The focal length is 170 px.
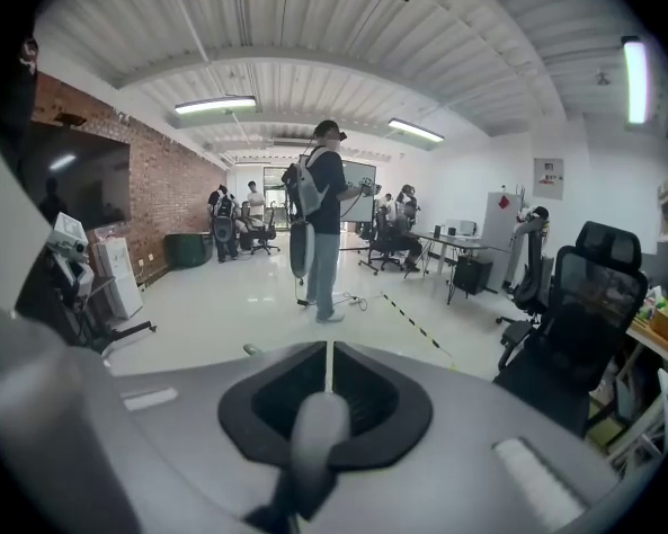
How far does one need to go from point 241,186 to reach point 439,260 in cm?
646.8

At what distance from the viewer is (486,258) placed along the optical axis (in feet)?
7.49

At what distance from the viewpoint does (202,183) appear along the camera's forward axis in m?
3.70

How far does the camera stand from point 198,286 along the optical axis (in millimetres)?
2086

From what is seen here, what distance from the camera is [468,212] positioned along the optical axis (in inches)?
116.77

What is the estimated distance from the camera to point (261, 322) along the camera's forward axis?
1529 millimetres

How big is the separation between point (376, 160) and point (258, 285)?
5.45m

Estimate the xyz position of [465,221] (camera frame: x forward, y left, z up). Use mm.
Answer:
(2471, -2277, 769)

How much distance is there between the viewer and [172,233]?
2403 mm

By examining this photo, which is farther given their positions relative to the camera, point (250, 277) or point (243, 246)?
point (243, 246)

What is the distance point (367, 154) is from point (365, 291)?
496.2cm

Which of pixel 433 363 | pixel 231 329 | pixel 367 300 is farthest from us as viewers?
pixel 367 300

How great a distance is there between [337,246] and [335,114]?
3346 millimetres

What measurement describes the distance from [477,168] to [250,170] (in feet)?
21.89

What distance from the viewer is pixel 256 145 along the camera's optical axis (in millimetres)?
3875

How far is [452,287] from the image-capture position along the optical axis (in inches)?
90.11

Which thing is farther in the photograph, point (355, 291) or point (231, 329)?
point (355, 291)

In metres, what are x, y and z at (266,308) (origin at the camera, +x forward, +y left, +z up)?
(1.768, 0.739, -0.455)

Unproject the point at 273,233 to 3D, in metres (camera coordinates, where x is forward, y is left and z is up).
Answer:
(3.787, 1.419, 0.774)

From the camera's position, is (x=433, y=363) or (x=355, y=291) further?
(x=355, y=291)

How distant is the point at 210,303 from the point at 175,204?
2.76m

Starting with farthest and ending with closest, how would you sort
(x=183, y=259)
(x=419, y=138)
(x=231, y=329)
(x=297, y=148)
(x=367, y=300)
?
(x=297, y=148)
(x=419, y=138)
(x=183, y=259)
(x=367, y=300)
(x=231, y=329)

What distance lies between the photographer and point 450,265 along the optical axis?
3434mm
